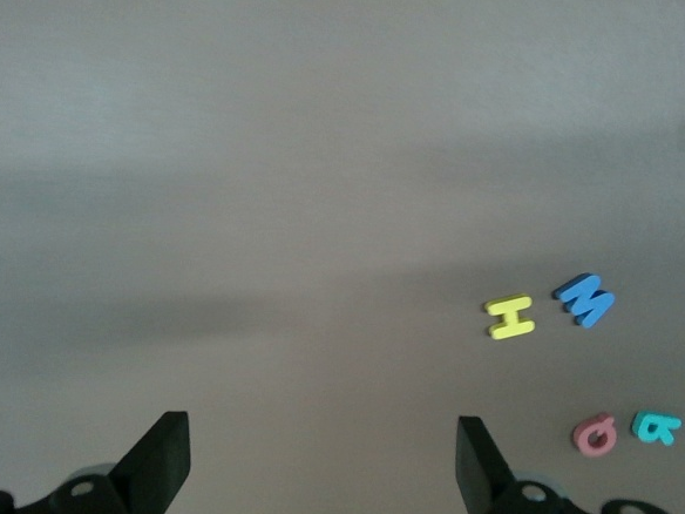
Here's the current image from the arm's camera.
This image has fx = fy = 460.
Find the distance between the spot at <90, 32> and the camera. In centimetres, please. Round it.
29 cm
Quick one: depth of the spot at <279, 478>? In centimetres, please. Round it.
38 cm
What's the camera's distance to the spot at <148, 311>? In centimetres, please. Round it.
34 cm
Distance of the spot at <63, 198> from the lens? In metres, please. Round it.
0.31 m
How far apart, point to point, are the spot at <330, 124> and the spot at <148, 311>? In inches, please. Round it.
7 in
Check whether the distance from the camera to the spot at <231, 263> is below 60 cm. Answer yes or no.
yes
